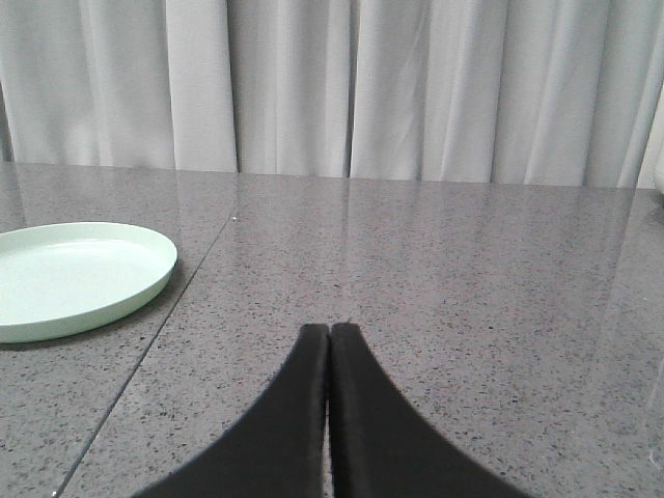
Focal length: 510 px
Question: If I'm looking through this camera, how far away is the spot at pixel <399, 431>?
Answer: ~0.074 m

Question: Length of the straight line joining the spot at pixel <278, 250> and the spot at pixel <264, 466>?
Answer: ~0.441 m

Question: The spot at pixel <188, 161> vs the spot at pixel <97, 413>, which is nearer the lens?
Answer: the spot at pixel <97, 413>

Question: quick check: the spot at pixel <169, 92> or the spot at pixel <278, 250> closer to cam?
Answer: the spot at pixel <278, 250>

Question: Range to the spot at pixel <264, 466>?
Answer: ~0.063 m

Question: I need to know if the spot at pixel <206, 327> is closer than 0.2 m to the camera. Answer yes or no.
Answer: no

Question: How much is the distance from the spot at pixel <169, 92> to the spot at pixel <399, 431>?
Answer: ~0.757 m

